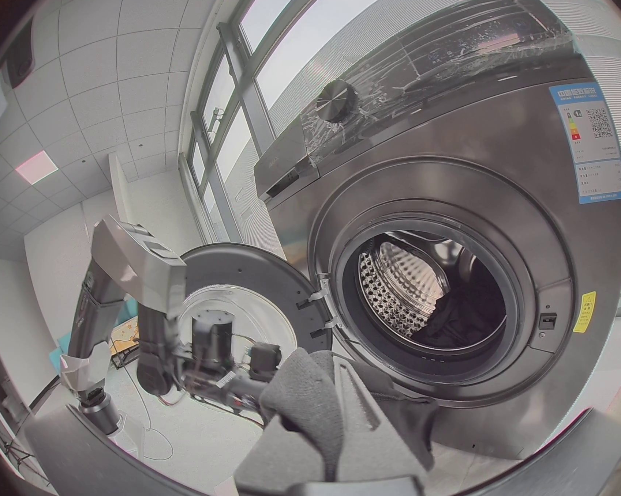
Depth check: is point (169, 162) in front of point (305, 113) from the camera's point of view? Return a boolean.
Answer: false
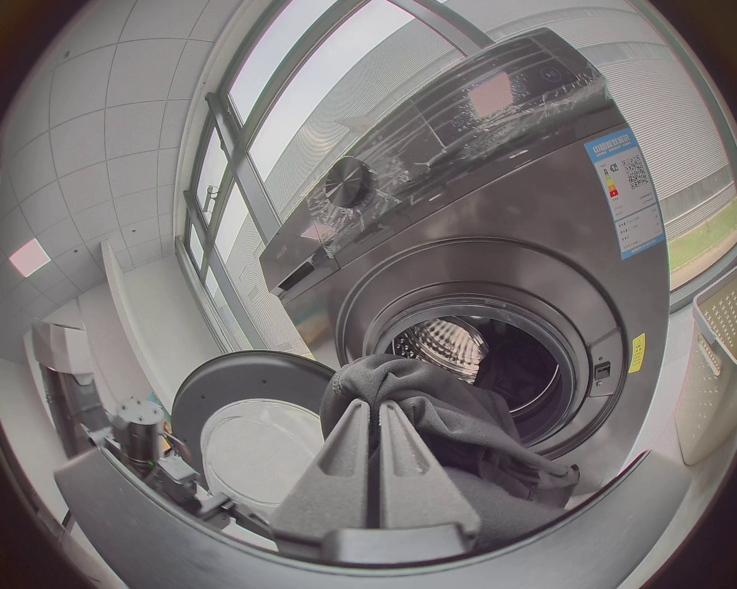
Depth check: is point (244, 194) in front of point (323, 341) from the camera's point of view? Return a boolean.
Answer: false
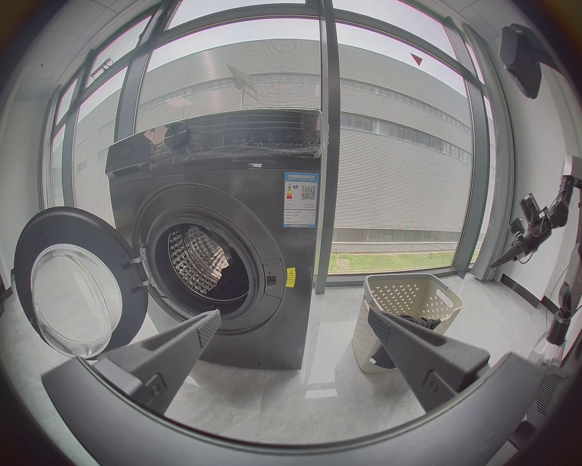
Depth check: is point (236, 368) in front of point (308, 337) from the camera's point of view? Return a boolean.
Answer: true
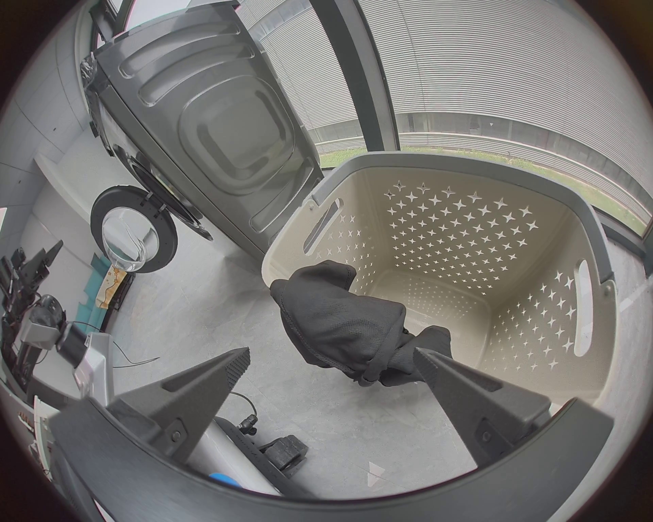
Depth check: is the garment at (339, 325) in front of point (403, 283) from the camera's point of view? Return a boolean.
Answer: true
